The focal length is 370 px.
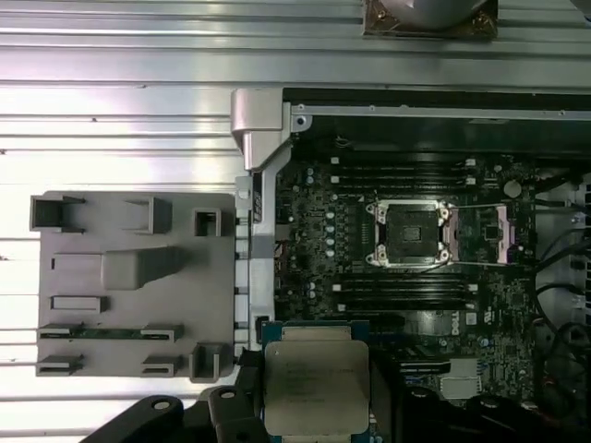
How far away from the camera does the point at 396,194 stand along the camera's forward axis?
40.8 centimetres

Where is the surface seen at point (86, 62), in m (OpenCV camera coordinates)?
(-0.241, -0.191, 0.420)

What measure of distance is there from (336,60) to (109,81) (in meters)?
0.266

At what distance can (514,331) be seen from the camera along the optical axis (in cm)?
41.0

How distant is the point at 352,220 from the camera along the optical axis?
40.2 centimetres

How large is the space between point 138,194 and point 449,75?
38.8 centimetres

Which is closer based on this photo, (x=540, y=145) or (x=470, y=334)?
(x=540, y=145)

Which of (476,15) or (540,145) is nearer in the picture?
(540,145)

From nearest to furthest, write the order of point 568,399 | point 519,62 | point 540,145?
point 540,145 → point 568,399 → point 519,62

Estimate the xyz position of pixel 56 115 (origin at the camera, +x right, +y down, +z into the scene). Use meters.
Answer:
(-0.274, -0.128, 0.418)

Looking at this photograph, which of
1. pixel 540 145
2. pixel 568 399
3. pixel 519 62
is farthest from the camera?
pixel 519 62

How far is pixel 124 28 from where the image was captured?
422 mm

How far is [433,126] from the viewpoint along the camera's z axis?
0.321 metres

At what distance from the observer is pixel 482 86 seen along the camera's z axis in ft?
1.419

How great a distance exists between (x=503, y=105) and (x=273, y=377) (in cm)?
24.4

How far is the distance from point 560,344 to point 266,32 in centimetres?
49.2

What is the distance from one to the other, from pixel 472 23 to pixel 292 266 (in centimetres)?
35.3

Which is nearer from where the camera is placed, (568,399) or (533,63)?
(568,399)

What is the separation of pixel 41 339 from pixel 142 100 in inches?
11.18

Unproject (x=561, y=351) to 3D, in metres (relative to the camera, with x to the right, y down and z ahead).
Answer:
(0.303, 0.141, 0.409)

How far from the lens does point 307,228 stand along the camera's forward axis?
40.6cm

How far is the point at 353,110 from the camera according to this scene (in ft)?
0.845

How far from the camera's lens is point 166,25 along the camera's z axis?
1.390 ft
